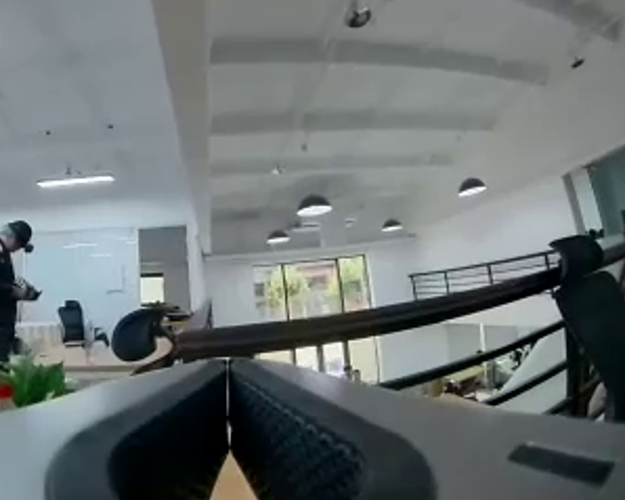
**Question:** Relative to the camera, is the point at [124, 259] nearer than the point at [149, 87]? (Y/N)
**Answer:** N.

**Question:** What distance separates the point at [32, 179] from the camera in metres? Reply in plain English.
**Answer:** I'd say 4.69 metres.

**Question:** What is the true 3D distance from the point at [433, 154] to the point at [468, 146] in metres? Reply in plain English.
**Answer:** ~0.87 metres

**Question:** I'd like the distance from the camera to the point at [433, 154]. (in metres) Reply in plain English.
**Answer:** Approximately 7.51 metres.

